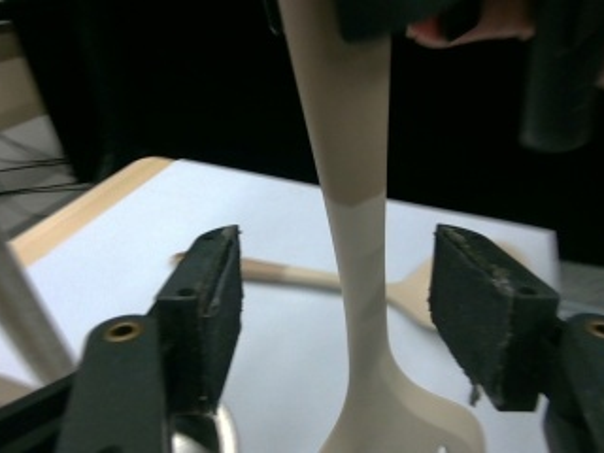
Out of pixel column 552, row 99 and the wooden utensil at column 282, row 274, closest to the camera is pixel column 552, row 99.
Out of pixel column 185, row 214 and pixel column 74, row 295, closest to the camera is pixel column 74, row 295.
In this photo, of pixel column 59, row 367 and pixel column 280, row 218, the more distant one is pixel column 280, row 218.
